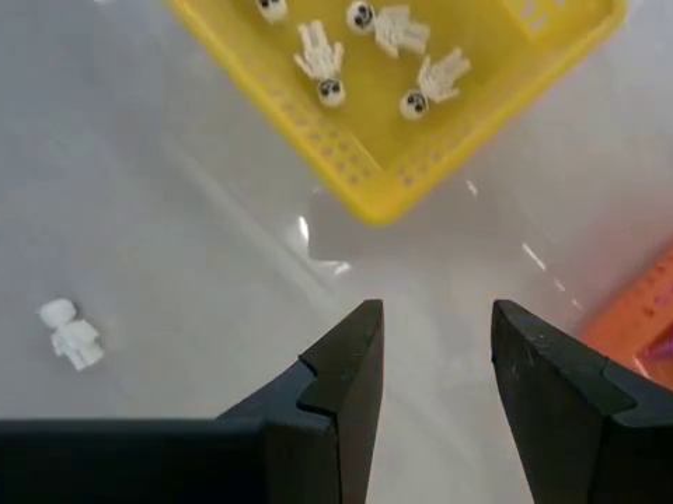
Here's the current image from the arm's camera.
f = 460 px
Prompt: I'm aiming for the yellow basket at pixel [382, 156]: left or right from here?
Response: left

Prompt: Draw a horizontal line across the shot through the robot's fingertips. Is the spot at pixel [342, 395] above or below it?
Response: below

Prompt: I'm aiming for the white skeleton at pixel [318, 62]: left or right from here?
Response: left

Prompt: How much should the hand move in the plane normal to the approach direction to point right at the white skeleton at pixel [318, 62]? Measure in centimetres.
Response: left by 4.7 cm, up by 6.2 cm

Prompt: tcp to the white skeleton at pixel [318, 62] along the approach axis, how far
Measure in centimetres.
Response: 10.8 cm

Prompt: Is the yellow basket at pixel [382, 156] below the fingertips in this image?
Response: no

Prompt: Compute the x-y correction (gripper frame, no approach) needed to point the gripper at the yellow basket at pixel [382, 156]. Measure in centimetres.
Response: left by 2.1 cm, up by 2.3 cm

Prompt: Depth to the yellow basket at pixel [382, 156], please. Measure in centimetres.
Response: 20.1 cm

